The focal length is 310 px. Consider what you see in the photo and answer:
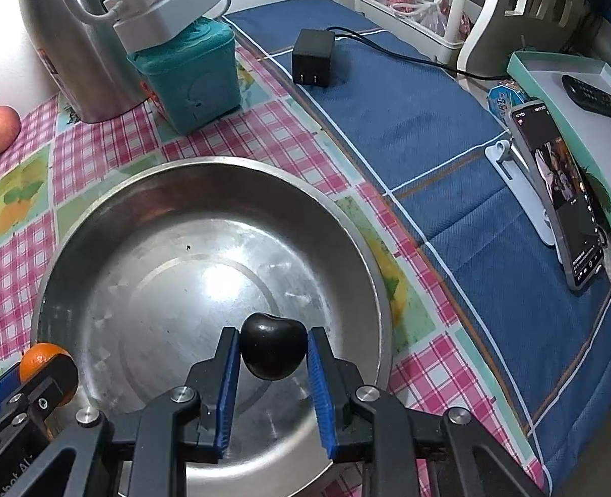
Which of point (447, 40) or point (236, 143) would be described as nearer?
point (236, 143)

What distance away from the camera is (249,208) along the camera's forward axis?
20.6 cm

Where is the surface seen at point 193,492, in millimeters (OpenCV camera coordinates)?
(-60, 140, 127)

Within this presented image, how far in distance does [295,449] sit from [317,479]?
0.03m

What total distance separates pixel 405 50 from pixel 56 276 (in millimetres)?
436

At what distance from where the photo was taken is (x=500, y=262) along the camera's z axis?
20.5 centimetres

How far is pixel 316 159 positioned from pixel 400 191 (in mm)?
70

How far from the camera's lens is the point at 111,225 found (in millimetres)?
190

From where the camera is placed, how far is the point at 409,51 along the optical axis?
0.32 m

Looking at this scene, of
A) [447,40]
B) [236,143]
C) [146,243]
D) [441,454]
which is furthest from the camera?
[447,40]

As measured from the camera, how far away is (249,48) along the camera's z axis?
31.3cm

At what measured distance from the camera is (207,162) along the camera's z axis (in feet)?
0.64

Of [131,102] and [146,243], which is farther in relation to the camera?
[131,102]

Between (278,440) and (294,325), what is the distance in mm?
92

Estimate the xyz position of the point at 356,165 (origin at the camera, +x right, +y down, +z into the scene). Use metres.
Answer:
(0.041, -0.065, 0.236)

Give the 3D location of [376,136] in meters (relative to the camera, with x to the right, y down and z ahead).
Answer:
(0.063, -0.095, 0.250)

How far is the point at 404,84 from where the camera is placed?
0.29 meters

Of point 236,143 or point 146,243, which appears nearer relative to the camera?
point 146,243

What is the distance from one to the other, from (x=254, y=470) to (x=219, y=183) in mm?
184

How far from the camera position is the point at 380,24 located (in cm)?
39.9

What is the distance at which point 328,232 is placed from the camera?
0.18m

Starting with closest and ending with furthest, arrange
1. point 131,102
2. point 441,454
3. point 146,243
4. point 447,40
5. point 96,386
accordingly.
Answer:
point 441,454 → point 96,386 → point 146,243 → point 131,102 → point 447,40

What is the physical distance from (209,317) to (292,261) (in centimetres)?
6.4
